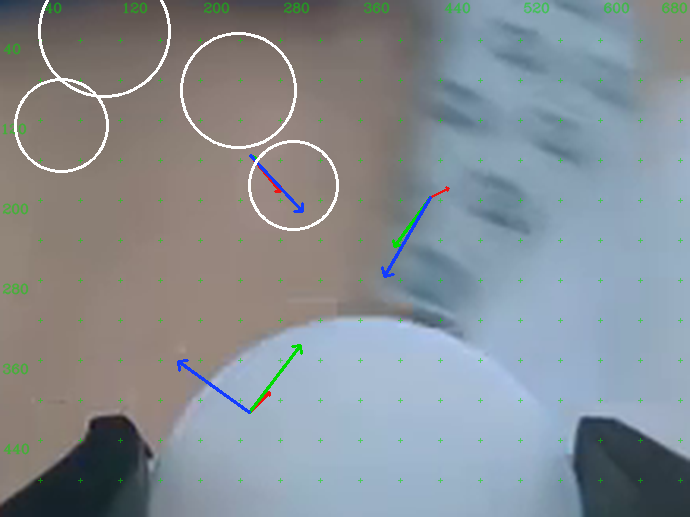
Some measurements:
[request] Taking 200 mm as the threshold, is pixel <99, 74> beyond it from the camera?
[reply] Yes
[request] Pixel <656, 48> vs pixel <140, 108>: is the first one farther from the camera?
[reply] Yes
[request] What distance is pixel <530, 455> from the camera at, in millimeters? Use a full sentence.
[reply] In camera coordinates, pixel <530, 455> has a depth of 101 mm.
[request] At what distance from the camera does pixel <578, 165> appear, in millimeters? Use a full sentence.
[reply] Pixel <578, 165> lies at roughly 485 mm from the camera.
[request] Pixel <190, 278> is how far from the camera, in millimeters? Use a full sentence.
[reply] The camera depth at pixel <190, 278> is 444 mm.
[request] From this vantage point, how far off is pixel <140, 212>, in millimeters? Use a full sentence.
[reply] From the lens, pixel <140, 212> is about 447 mm away.
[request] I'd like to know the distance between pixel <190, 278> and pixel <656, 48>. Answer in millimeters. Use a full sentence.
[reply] The estimated distance from pixel <656, 48> to pixel <190, 278> is 306 mm.
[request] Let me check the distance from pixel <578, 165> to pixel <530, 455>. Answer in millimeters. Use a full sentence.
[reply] As the crow flies, pixel <578, 165> to pixel <530, 455> is 399 mm.
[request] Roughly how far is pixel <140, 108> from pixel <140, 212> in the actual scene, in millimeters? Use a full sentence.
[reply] Pixel <140, 212> lies at a distance from pixel <140, 108> of about 53 mm.
